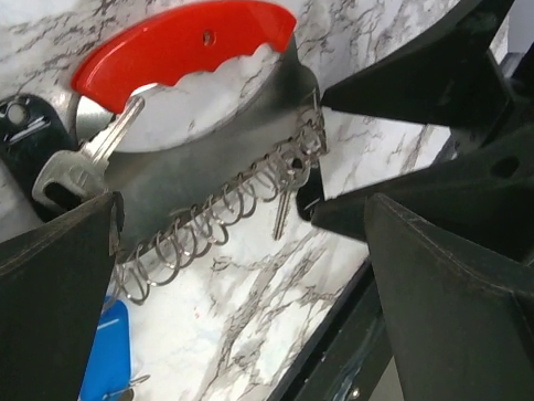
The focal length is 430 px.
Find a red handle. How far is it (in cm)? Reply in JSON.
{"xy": [187, 40], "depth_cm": 17.5}
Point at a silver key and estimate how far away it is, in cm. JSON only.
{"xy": [76, 170], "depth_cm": 15.1}
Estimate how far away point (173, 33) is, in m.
0.169
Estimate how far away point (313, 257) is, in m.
0.292
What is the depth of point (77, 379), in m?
0.114
